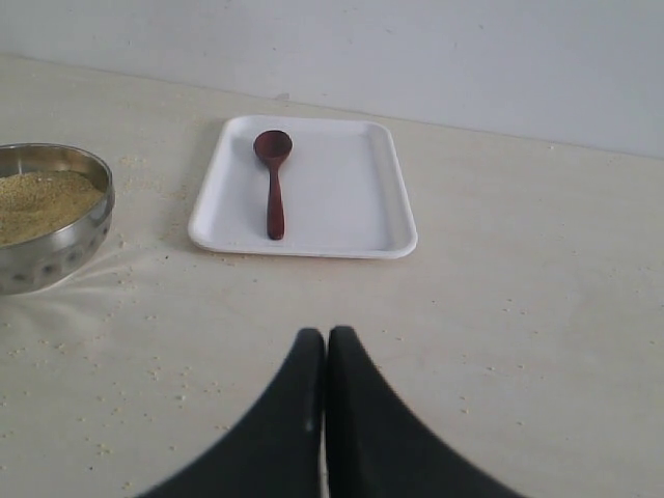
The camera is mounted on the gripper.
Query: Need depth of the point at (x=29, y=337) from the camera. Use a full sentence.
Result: The camera sees the point at (x=29, y=337) at a depth of 0.338 metres.
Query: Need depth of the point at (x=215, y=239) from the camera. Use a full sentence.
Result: The camera sees the point at (x=215, y=239) at a depth of 0.431 metres.
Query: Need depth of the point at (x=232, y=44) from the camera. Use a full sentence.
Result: The camera sees the point at (x=232, y=44) at a depth of 0.656 metres.
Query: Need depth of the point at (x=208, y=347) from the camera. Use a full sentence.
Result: The camera sees the point at (x=208, y=347) at a depth of 0.341 metres.
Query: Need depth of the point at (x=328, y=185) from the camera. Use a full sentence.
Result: The camera sees the point at (x=328, y=185) at a depth of 0.514 metres.
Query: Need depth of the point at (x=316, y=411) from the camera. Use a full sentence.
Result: The camera sees the point at (x=316, y=411) at a depth of 0.082 metres.
